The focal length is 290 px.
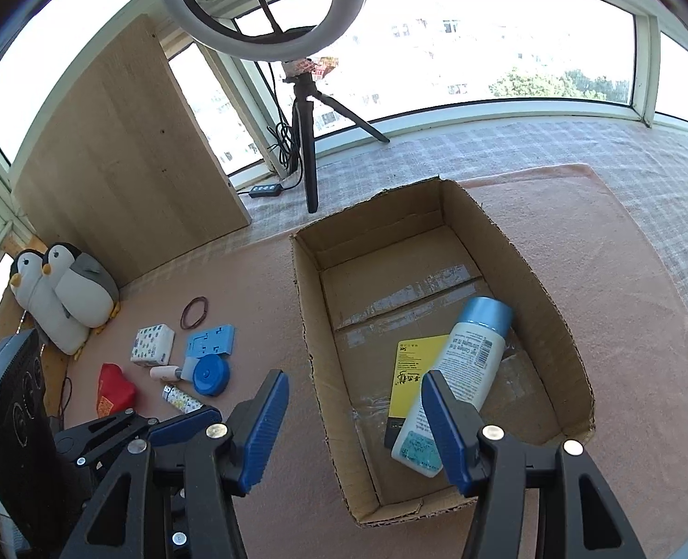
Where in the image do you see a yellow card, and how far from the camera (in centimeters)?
[410, 365], 22.5 centimeters

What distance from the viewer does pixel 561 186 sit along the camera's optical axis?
11.29 inches

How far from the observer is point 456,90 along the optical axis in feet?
1.383

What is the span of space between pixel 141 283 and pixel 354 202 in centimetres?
45.1

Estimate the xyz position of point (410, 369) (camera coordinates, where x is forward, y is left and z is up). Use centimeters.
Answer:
(22.2, -5.5, -7.3)

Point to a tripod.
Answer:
(308, 155)

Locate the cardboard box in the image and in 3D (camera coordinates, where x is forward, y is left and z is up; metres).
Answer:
[525, 271], at (0.183, -0.134, 0.009)

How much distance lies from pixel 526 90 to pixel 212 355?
2.303ft

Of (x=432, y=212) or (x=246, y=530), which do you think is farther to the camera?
(x=432, y=212)

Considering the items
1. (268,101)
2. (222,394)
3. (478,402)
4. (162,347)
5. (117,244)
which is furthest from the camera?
(117,244)

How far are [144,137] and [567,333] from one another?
54.3 cm

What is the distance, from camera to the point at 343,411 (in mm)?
204

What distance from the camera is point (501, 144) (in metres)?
0.374

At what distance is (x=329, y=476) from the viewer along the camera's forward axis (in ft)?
0.646

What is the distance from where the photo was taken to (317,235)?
28.6 centimetres

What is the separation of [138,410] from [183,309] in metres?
0.170

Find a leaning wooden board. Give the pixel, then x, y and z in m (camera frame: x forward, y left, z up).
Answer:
(124, 166), at (0.341, 0.359, 0.194)

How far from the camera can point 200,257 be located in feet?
1.451

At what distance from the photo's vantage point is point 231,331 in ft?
1.033

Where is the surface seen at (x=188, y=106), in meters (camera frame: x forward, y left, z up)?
(0.307, 0.220, 0.249)

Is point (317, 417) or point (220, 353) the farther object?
point (220, 353)

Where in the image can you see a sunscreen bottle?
(463, 374)
